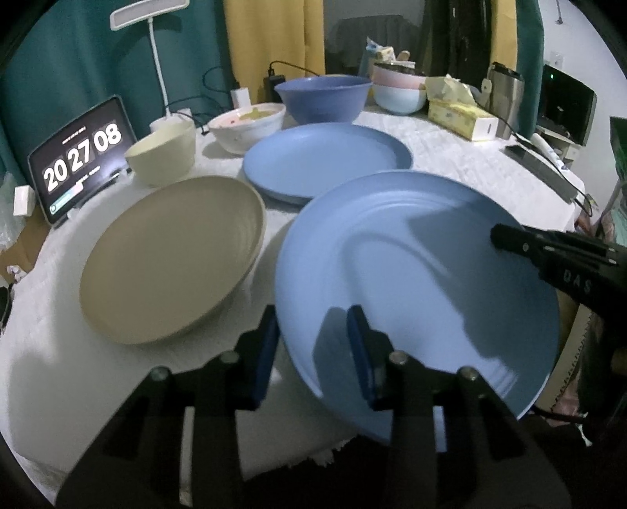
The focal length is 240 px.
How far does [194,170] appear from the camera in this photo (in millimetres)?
314

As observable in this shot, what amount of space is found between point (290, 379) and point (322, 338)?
0.115ft

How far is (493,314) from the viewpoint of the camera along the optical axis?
0.396 feet

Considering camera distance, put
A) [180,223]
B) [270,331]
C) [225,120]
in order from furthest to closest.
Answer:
[225,120] → [180,223] → [270,331]

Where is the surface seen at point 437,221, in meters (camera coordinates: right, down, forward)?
(0.100, -0.025, 0.172)

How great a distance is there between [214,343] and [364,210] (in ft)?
0.472

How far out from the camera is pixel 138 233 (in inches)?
8.43

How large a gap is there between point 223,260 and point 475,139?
44.4cm

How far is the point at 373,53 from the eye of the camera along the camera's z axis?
43.7cm

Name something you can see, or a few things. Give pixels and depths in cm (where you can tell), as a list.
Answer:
- light blue round plastic plate (415, 290): 14.2 cm
- tablet clock (80, 157)
- beige round plate (173, 259): 18.9 cm

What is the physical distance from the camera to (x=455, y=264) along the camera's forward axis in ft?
0.493

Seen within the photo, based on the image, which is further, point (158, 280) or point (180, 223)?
point (180, 223)

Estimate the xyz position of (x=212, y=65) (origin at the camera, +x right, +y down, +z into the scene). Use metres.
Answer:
(-0.222, -0.419, 0.383)

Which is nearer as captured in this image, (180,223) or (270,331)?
(270,331)

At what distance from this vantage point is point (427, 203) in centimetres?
18.0

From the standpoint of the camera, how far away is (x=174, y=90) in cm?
35.7

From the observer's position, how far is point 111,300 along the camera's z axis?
156 millimetres

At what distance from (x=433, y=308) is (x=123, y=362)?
0.222 m
